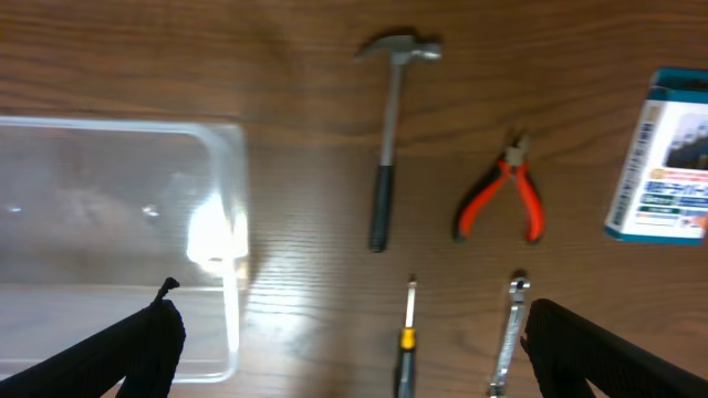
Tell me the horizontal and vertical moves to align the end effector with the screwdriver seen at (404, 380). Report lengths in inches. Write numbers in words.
Two inches to the right; ten inches down.
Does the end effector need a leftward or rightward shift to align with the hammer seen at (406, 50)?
Right.
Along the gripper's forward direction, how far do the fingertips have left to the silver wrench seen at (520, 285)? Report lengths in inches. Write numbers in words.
Eight inches.
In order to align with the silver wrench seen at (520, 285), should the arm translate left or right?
Right.
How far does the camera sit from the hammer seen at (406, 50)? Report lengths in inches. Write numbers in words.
Eleven inches.
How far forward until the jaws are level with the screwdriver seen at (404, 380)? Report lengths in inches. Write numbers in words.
Seven inches.
